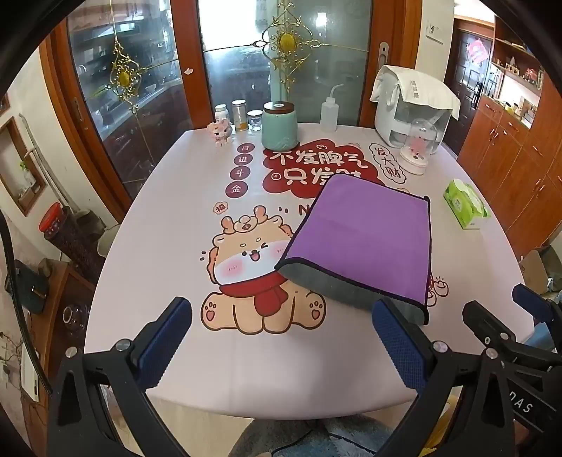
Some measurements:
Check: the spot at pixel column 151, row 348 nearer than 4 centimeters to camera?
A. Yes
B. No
B.

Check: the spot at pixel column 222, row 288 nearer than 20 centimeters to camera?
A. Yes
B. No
B.

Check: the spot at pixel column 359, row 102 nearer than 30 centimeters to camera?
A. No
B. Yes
A.

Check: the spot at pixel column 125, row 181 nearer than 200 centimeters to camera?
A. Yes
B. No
A.

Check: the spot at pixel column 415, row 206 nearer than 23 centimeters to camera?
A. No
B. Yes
A.

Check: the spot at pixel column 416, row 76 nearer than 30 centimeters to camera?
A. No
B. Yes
A.

